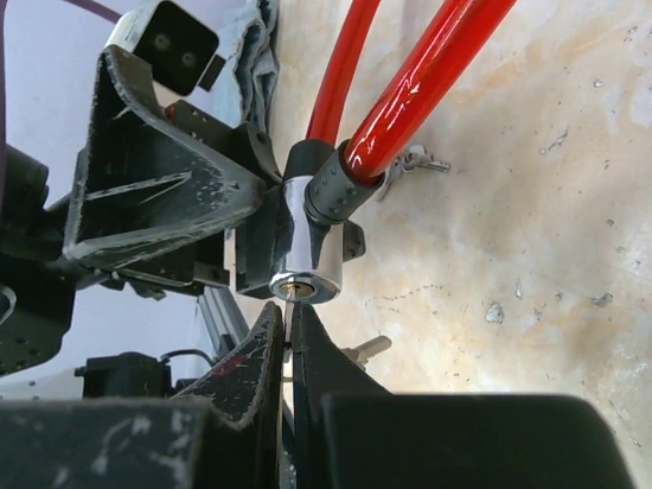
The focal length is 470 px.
how far ahead along the gripper direction is the chrome cylinder @ (307, 260)
In centimetres, please. Number only.
Answer:
1.0
how far left or right do the fingers have to go to be in line with the chrome cylinder @ (307, 260)
In centimetres, please. Number only. Positive means right.
Answer:
0.4
